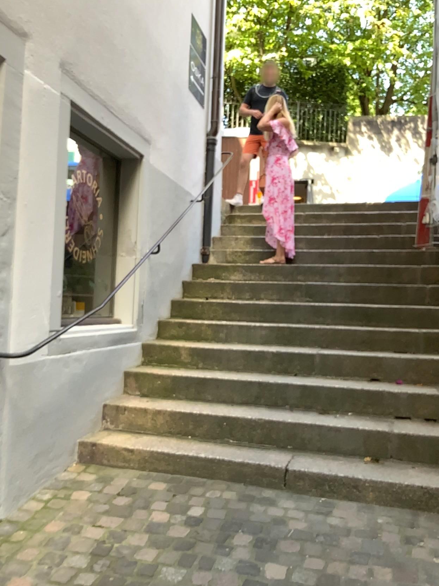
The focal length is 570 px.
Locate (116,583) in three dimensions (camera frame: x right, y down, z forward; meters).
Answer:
(-0.39, 1.11, 2.20)

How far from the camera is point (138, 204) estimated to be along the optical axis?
441 centimetres

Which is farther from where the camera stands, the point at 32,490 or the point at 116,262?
the point at 116,262

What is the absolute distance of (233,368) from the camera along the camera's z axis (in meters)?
3.98

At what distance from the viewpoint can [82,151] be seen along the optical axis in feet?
12.8

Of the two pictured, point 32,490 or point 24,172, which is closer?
point 24,172

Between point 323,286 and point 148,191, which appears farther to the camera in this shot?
point 323,286

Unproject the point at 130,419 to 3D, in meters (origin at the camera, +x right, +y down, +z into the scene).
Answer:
(-0.56, 0.79, 3.61)

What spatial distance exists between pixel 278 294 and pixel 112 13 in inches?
98.1

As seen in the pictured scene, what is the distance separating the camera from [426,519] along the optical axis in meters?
2.68

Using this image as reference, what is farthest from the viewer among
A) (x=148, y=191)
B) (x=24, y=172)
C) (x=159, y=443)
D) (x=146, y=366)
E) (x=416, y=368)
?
(x=148, y=191)

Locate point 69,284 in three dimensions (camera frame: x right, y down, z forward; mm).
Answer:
(-1090, -66, 4166)

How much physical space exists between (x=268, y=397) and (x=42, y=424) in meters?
1.43

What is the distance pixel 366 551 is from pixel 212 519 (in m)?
0.70

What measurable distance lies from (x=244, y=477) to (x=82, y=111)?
227 centimetres

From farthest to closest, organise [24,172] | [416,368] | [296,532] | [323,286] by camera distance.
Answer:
[323,286] → [416,368] → [24,172] → [296,532]

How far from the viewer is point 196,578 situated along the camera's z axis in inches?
87.6

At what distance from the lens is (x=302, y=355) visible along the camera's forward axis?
4015 mm

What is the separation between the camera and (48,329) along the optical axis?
120 inches

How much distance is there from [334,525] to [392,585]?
477 millimetres

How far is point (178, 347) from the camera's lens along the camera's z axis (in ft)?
14.1

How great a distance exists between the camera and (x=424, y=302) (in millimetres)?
4468

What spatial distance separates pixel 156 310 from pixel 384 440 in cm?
217
